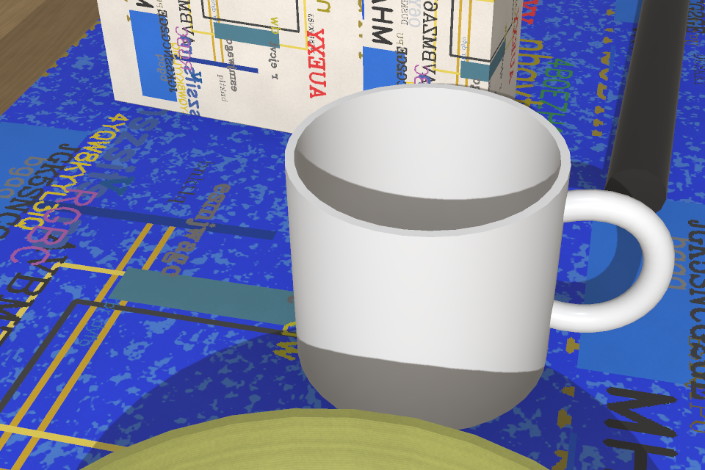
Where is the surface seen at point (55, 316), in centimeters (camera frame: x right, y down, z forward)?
(-11.3, 3.1, 39.2)

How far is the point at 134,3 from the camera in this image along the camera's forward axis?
0.48 meters

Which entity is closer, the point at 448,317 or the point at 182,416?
the point at 448,317

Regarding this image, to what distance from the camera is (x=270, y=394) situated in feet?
1.17

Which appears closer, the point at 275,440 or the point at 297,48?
the point at 275,440

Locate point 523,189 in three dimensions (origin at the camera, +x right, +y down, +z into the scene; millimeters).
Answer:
(60, -16, 365)

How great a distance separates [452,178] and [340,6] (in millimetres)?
108

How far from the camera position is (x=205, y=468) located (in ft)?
0.88

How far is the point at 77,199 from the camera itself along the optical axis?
0.46 m

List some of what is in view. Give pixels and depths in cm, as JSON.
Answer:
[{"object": "mug", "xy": [446, 289], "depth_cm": 30.6}]

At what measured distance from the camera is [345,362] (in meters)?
0.34

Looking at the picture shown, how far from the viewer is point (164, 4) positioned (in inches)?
18.87

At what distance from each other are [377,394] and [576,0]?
35.7 cm

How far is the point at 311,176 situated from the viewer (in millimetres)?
357

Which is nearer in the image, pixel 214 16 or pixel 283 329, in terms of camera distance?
pixel 283 329

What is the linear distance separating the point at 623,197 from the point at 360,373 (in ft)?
0.33

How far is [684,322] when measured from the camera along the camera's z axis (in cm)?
38.3

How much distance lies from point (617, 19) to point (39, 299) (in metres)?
0.36
